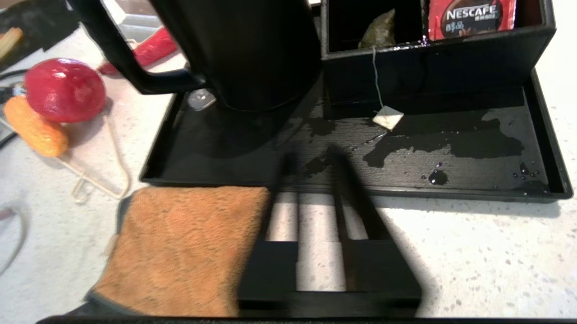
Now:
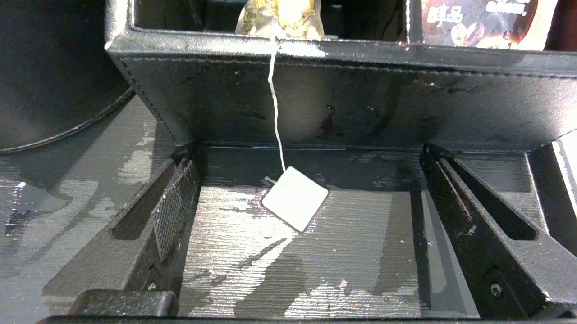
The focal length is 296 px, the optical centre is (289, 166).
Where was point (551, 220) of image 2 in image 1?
[532, 115]
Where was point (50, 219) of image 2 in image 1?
[286, 131]
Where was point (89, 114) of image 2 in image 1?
[298, 92]
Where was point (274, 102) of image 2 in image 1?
[375, 71]
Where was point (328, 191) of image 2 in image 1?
[403, 113]
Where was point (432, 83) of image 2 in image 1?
[437, 53]
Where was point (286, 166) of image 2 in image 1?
[383, 105]
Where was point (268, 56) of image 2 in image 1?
[372, 51]
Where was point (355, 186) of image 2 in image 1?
[417, 109]
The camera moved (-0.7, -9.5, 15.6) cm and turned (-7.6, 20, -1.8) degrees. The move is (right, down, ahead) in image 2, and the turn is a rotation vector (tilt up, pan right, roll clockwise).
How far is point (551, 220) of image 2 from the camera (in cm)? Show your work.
Match in image 1: (532, 115)
Lens distortion: small
Without the rotation = (532, 115) rotated by (7.6, -20, 1.8) degrees = (399, 92)
Parallax in x = 399 - 551 = -152 px
Pixels from centre = 399 - 289 = 110 px
Depth = (focal length * move right - pixels from centre * move ahead) / parallax = (296 * (-0.7) - 110 * 15.6) / (-152) = (-207.2 - 1716) / (-152) = -1923.2 / (-152) = 12.7 cm
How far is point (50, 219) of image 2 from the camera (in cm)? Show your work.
Match in image 1: (286, 131)
Lens distortion: small
Without the rotation = (286, 131) rotated by (7.6, -20, 1.8) degrees = (178, 84)
Parallax in y = 84 - 219 = -135 px
Pixels from centre = 84 - 166 = -82 px
Depth = (focal length * move down - pixels from centre * move ahead) / parallax = (296 * (-9.5) - (-82) * 15.6) / (-135) = (-2812 - (-1279.2)) / (-135) = -1532.8 / (-135) = 11.4 cm
